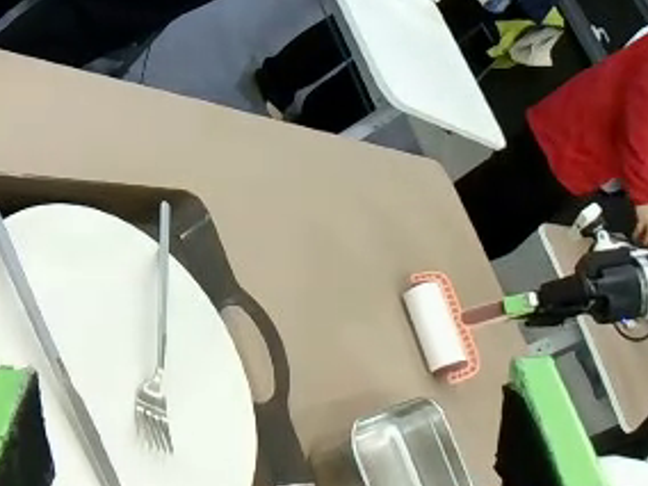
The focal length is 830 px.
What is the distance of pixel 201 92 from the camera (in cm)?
255.8

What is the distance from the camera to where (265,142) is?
879 mm

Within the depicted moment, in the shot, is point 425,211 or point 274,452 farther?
point 425,211

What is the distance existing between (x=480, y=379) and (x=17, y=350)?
0.699 meters

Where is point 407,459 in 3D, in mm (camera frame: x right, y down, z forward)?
(81, 209, 779)

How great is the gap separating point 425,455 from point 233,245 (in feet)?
0.925

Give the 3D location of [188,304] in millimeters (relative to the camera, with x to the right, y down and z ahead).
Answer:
(-102, 47, 621)

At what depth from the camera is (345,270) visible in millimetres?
891

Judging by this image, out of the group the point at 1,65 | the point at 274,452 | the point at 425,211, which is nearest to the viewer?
the point at 1,65

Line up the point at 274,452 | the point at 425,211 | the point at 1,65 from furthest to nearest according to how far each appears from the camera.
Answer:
1. the point at 425,211
2. the point at 274,452
3. the point at 1,65

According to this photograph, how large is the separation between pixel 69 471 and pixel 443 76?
4.218ft

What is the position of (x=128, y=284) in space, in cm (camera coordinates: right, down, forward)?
(-13.9, 3.1, 58.3)

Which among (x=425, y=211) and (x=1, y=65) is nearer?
(x=1, y=65)

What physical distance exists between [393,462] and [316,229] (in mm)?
265

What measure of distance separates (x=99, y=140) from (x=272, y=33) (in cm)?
263.5

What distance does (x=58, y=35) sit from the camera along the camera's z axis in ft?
3.953

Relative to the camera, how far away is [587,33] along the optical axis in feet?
15.321

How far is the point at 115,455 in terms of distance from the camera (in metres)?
0.507

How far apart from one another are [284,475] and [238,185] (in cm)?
28.8

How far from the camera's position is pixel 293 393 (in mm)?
713

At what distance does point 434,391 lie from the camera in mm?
930

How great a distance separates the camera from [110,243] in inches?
22.93
